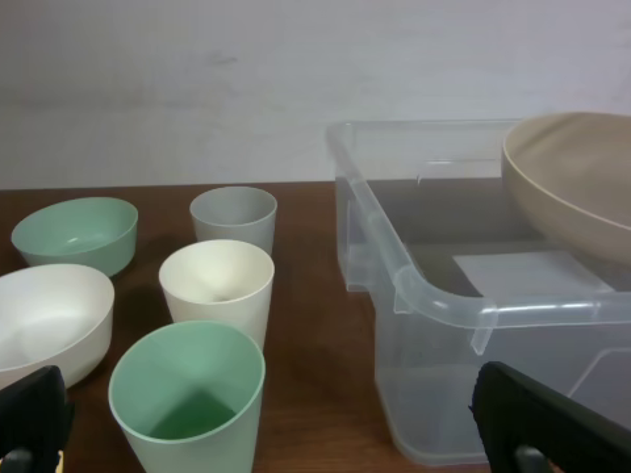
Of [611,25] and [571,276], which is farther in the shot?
[611,25]

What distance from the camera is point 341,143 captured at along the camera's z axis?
0.348 metres

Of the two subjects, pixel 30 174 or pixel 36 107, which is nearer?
pixel 36 107

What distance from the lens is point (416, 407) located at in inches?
9.17

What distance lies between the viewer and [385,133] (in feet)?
1.323

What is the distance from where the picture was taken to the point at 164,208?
21.56 inches

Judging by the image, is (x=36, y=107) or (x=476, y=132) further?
(x=36, y=107)

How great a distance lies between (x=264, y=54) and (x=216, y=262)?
12.91 inches

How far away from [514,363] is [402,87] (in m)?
0.453

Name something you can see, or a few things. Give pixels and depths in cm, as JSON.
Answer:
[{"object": "green cup", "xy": [187, 393], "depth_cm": 25.8}]

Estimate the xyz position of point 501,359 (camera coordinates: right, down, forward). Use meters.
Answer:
(0.083, 0.055, 0.200)

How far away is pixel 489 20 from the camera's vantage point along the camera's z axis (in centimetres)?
54.7

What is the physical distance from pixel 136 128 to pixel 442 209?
0.407 meters

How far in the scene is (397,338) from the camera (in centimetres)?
21.4

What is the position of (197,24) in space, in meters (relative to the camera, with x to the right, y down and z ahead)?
(-0.144, -0.259, 0.508)

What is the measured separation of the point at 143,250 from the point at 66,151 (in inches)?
9.21

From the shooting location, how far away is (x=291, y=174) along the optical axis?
622mm

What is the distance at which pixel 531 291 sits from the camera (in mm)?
410
